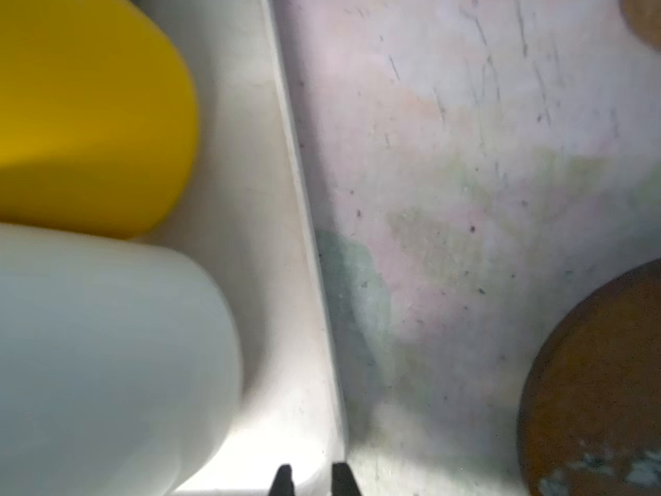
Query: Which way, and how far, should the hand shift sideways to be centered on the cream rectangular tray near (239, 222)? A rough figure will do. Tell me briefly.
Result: Roughly 3 cm to the left for the cream rectangular tray near (239, 222).
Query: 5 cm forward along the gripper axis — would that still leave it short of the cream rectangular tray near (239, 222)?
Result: Yes
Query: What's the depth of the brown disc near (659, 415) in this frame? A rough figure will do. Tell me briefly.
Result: That's 9 cm.
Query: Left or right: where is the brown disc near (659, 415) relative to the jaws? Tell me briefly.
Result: I'm going with right.
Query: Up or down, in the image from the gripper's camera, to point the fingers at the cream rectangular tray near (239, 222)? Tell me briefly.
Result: Looks like up.
